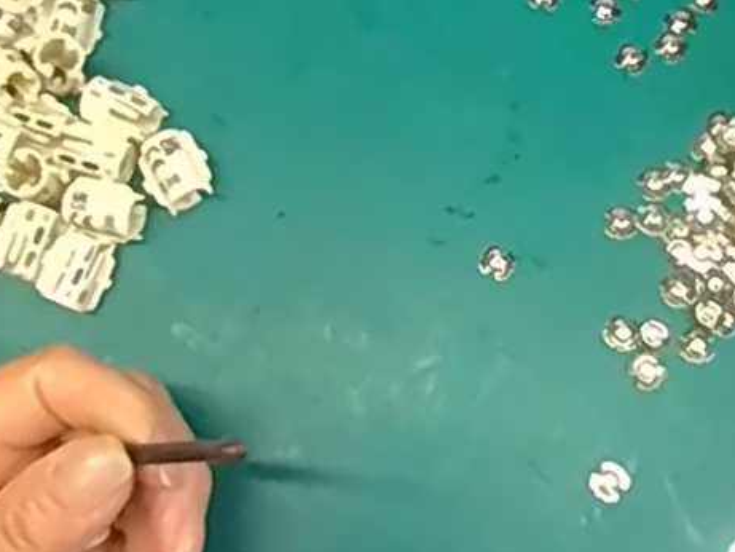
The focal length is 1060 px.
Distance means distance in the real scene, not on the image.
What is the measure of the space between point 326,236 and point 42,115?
0.310 feet

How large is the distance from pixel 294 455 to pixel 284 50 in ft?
0.421

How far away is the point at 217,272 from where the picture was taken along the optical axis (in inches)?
12.83

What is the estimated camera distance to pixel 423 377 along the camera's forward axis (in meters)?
0.320

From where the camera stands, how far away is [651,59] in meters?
0.337

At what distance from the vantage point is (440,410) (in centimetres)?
31.9

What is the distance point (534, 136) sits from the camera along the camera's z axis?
334 millimetres

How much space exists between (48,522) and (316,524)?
0.313ft

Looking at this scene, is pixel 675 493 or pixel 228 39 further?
pixel 228 39

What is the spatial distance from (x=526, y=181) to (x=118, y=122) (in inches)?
5.00

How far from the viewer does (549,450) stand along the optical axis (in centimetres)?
31.6

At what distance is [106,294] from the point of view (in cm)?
32.4

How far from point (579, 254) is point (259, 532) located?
0.128 metres

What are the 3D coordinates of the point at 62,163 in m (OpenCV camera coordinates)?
(-0.091, -0.034, 0.320)

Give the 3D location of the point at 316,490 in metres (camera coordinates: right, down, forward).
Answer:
(-0.015, 0.064, 0.317)

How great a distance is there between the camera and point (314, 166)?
13.12 inches

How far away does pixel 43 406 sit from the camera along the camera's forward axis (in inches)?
10.08

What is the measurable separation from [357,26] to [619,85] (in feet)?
0.283

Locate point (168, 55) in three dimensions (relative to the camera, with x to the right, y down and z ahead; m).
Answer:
(-0.064, -0.071, 0.343)
